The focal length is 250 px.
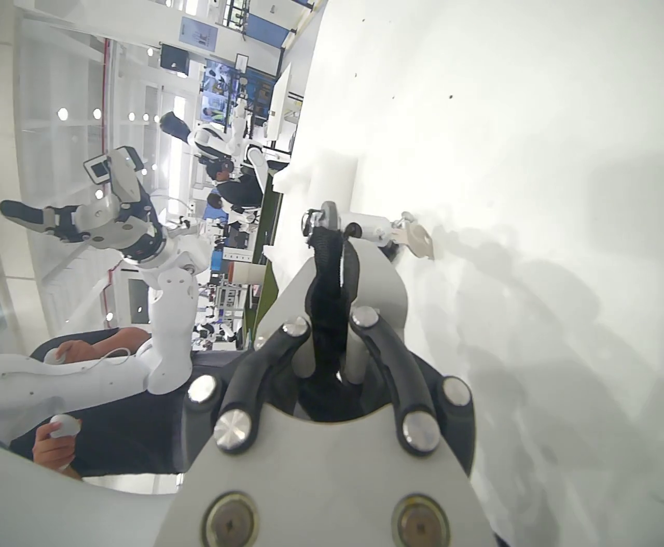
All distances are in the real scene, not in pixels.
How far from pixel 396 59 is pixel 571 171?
8.25 inches

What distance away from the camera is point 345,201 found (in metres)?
0.29

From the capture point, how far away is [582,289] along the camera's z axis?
97 mm

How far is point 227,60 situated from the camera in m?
4.85

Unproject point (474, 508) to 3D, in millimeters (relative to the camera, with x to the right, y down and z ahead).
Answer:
(28, 49, 45)

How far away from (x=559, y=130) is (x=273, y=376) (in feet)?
0.53

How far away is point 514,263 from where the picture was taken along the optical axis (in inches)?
4.84

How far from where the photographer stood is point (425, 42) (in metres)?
0.20

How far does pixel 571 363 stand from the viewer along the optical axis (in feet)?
0.32

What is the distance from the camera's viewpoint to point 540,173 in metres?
0.12

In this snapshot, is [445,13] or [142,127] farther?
[142,127]

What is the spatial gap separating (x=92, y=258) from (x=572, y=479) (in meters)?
7.12

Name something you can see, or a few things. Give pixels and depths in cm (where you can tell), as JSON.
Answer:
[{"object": "key", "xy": [418, 243], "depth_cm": 16.7}, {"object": "lock cylinder", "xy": [370, 230]}]

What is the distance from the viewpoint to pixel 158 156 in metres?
5.69

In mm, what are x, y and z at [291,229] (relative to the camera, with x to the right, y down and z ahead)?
(-76, -63, 465)

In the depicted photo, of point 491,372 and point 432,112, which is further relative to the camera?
point 432,112

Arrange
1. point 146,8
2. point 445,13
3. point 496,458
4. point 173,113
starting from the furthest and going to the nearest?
point 146,8 → point 173,113 → point 445,13 → point 496,458

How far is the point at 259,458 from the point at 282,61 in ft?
21.80
